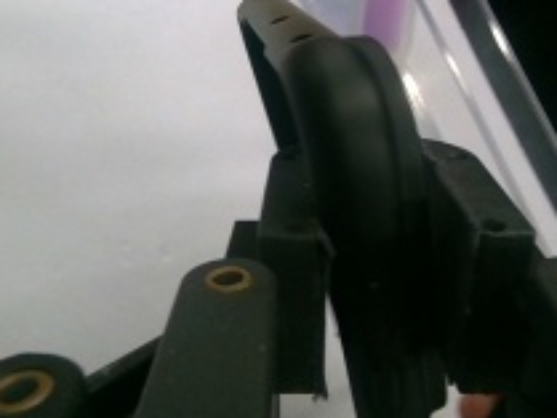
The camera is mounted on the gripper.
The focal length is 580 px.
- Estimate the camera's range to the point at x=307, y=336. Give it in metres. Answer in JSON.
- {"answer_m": 0.08}
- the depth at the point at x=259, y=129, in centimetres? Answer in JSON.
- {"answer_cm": 30}
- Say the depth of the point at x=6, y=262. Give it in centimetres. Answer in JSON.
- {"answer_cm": 19}
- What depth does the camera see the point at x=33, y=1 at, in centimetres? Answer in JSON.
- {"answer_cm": 24}
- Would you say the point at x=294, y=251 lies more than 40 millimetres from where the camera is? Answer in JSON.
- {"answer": true}
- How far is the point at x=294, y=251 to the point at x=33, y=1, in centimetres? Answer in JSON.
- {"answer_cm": 21}
